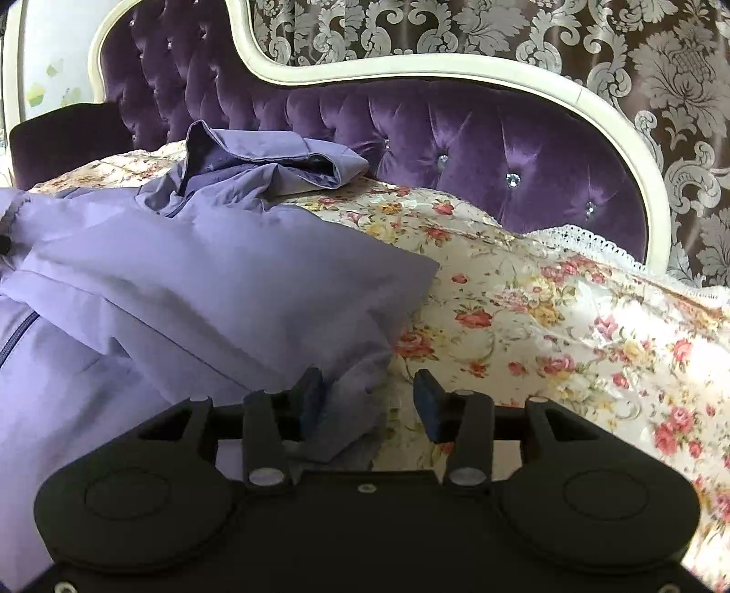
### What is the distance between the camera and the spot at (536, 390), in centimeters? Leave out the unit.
17.1

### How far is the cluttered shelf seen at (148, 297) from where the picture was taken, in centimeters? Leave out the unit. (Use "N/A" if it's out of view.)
N/A

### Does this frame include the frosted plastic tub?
Nope

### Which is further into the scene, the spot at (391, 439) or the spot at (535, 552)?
spot at (391, 439)

